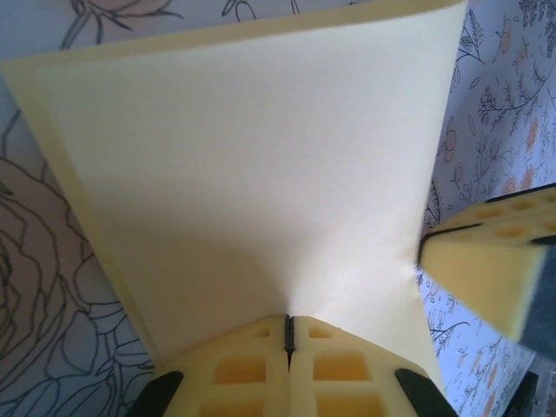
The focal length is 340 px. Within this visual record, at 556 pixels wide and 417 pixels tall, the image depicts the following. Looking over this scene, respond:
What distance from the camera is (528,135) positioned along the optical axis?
221mm

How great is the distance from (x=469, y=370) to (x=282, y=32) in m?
0.260

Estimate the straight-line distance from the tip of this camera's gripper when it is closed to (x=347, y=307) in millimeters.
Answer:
29

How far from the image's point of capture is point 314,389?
0.057 m

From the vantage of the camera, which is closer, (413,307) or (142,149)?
(142,149)

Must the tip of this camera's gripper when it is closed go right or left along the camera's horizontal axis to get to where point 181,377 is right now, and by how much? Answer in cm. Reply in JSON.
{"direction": "left", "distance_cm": 2.0}

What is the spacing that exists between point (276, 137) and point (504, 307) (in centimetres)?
9.4

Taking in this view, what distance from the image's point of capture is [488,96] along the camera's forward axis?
0.534 ft

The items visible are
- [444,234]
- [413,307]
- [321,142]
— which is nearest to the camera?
[321,142]

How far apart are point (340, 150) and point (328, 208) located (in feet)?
0.053

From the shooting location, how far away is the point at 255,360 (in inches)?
2.72

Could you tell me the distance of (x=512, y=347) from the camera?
32.1 centimetres

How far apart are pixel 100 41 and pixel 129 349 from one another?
5.6 centimetres

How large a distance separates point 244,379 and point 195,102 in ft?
0.187

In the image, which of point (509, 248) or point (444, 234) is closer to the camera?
point (509, 248)

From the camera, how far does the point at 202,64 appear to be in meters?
0.062

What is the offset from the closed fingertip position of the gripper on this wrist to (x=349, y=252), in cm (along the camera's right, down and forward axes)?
(2.0, -2.1, 1.3)

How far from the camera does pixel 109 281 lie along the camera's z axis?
0.200 feet

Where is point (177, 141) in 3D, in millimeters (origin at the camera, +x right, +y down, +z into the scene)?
(-19, -12, 62)

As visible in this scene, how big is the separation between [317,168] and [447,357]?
6.80 inches

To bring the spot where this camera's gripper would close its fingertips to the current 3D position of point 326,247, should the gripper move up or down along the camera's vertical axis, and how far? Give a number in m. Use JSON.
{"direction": "up", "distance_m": 0.023}

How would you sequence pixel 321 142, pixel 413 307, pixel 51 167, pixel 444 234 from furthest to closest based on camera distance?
pixel 413 307 > pixel 444 234 > pixel 321 142 > pixel 51 167

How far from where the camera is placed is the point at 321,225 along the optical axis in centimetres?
9.5

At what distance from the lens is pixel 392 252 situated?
0.409 ft

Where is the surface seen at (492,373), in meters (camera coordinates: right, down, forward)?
(0.179, 0.139, 0.284)

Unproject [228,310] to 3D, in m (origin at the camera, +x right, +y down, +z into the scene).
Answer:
(-0.013, 0.024, 0.080)

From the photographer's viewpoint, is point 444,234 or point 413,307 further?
point 413,307
